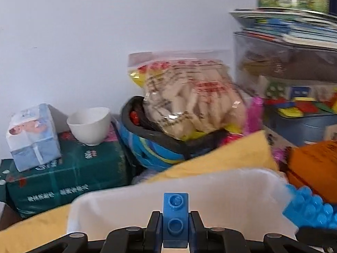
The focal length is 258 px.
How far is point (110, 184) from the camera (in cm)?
51.2
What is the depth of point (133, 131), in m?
0.518
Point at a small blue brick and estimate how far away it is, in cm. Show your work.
Pixel: (175, 207)
Edge pixels: (175, 192), (175, 247)
Apparent span = 247 − 192 = 55 px
Actual span ≈ 3.2 cm
Distance from the camera = focal length × actual span / apparent span = 258 × 3.2 / 55 = 15.0 cm
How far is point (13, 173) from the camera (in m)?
0.467
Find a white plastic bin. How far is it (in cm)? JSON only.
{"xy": [220, 190], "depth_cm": 34.4}
